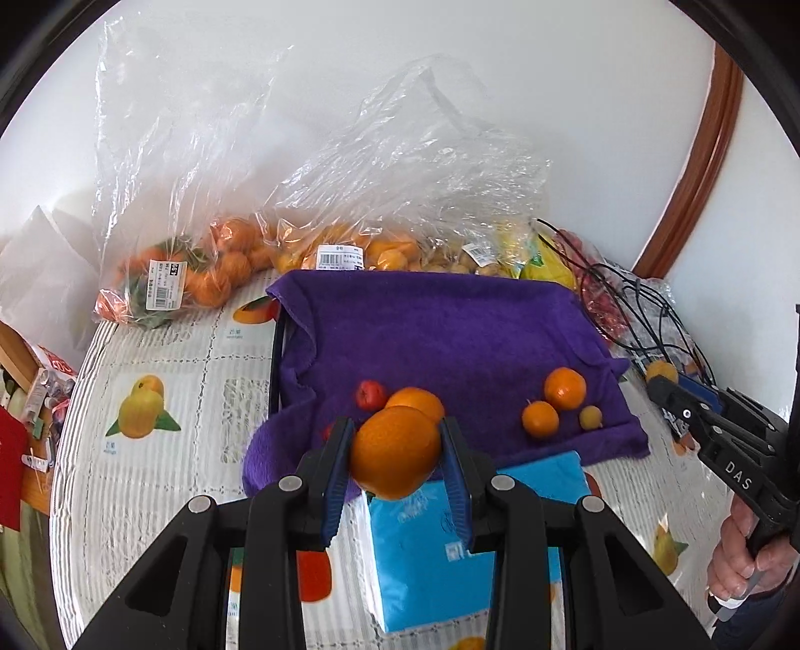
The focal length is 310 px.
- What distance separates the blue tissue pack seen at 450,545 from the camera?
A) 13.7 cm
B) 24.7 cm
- A
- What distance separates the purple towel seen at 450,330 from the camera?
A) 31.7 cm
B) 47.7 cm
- A
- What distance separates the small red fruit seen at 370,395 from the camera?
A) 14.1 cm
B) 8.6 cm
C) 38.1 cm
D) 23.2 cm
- D
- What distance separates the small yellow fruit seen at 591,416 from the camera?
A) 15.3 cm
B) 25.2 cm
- B
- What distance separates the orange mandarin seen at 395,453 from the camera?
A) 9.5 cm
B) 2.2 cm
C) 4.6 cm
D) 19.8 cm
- A
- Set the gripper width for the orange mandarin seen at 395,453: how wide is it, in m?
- 0.029 m
